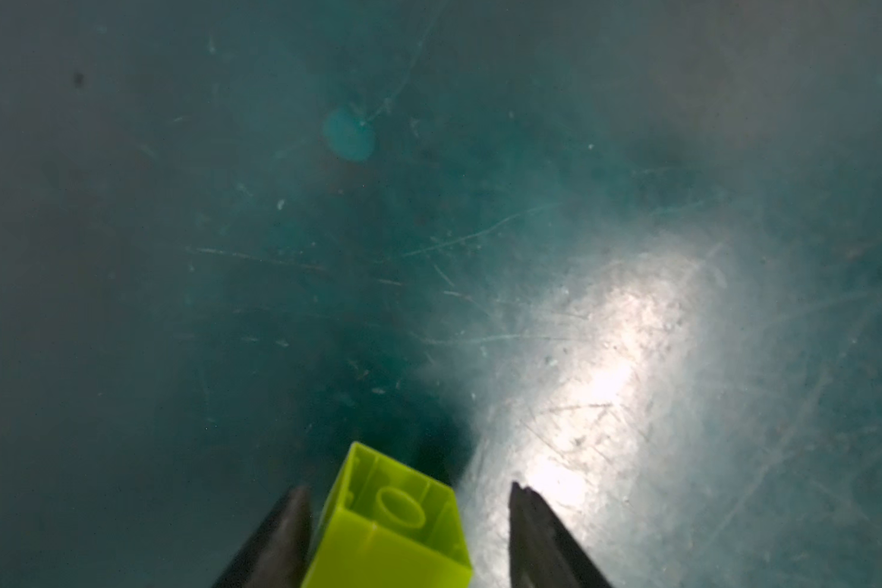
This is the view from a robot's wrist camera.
Q: What is the fingertip distance to the square lime green lego brick?
A: 1.9 cm
